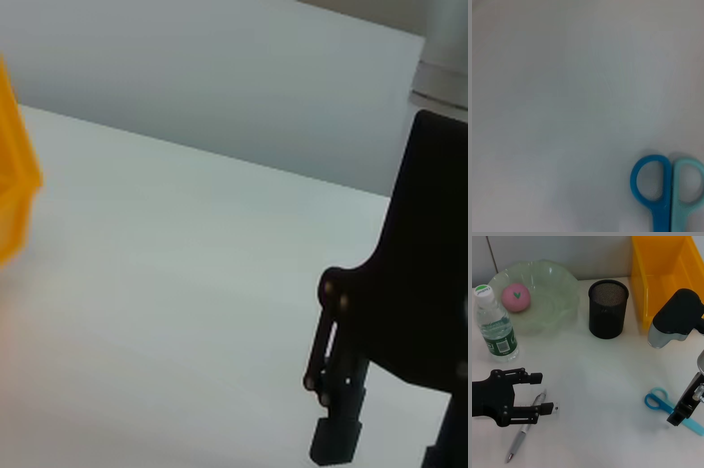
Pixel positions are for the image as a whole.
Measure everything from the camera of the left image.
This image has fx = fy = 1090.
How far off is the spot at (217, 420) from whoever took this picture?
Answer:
~48.9 centimeters
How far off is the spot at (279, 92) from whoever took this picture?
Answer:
~86.2 centimeters
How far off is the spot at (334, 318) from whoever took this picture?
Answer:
~40.4 centimeters
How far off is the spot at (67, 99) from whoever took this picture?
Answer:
~88.5 centimeters
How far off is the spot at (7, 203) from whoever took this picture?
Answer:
~50.8 centimeters
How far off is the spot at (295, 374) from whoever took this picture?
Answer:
~54.6 centimeters
